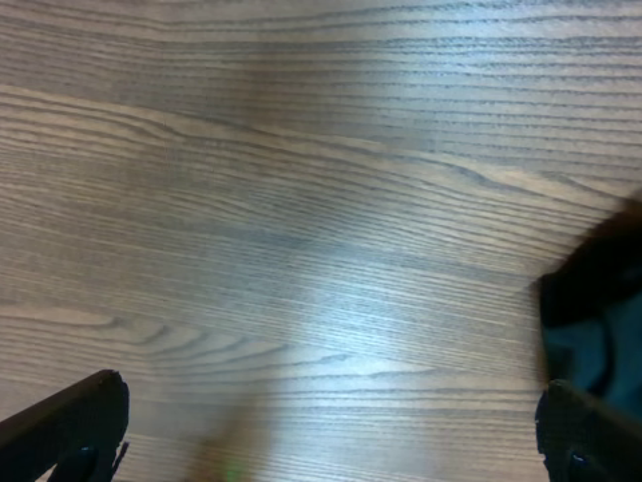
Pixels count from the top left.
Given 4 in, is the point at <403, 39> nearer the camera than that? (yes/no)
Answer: no
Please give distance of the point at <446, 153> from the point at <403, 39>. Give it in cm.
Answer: approx. 7.3 cm
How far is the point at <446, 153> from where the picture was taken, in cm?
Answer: approx. 27.4 cm
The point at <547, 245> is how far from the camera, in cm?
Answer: approx. 29.2 cm
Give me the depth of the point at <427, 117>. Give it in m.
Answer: approx. 0.266 m
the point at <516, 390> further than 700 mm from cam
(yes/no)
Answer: no
